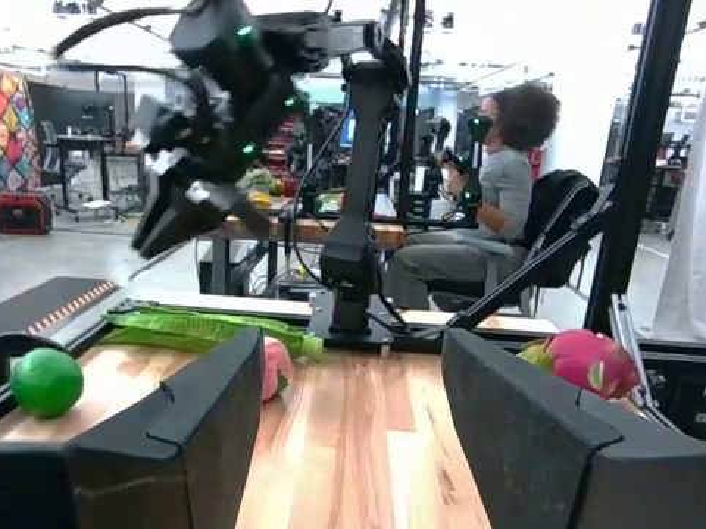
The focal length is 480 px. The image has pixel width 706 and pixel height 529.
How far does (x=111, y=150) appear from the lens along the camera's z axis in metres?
5.355

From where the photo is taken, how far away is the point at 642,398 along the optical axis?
2.021ft

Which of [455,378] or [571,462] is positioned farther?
[455,378]

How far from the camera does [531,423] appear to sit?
0.238 feet

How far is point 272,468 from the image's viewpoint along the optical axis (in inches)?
17.45

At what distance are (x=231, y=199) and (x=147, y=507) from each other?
416 mm

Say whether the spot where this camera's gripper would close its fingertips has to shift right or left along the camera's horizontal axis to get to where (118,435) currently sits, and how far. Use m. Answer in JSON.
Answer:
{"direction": "left", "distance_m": 0.032}

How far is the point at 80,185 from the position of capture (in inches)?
215.26

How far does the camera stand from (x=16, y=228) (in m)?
4.507

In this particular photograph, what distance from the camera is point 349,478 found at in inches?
17.32

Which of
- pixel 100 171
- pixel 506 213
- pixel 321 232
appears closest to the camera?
pixel 321 232

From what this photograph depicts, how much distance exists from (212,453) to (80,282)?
3.810m

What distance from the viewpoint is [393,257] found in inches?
76.10

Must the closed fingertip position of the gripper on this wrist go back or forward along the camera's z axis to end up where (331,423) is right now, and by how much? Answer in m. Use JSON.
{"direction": "forward", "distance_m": 0.411}

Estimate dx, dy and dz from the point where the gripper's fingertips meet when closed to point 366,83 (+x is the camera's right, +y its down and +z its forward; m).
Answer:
(0.011, -0.204, 0.376)

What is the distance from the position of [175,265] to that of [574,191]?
9.810ft

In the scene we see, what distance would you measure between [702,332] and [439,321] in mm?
2596

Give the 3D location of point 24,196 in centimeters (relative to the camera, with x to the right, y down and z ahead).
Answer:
(-324.8, -67.7, 444.9)

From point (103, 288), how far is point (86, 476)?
3.640m

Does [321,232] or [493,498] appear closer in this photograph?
[493,498]

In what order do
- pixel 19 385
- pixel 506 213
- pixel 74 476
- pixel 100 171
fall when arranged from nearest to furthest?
pixel 74 476 < pixel 19 385 < pixel 506 213 < pixel 100 171

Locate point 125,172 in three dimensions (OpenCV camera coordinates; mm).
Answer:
(-2750, -1111, 5560)

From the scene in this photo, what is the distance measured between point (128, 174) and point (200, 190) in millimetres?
5848

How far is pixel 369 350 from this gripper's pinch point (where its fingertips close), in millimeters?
604

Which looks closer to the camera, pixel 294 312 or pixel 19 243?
pixel 294 312

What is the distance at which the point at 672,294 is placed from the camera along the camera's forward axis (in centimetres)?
284.7

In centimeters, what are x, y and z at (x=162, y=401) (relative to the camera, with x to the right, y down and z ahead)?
(-2.8, 2.0, 6.7)
